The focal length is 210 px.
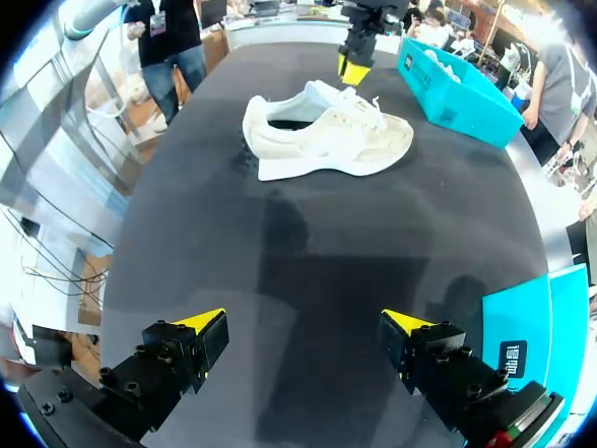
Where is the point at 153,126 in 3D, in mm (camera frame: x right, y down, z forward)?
(-1344, -925, 1502)

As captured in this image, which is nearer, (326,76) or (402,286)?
(402,286)

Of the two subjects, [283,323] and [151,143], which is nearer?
[283,323]

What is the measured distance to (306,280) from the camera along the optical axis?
26.4 cm

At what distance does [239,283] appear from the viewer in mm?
263

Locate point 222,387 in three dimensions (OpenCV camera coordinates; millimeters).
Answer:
(-99, 206, 201)

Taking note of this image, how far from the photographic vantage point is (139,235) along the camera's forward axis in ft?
0.971

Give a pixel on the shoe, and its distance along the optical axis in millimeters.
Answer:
(330,137), 270 millimeters

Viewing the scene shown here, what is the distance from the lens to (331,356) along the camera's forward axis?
0.726ft

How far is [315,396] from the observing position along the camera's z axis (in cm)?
19.7

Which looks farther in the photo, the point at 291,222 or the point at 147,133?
the point at 147,133

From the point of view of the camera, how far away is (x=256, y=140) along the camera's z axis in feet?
0.892

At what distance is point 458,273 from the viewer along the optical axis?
257 millimetres

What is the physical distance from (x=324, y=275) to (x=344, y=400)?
170 millimetres

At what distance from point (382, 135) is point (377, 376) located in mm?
340

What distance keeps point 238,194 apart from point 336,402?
1.075 feet

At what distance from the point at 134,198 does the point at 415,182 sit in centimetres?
53.0

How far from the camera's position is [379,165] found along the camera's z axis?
318 millimetres
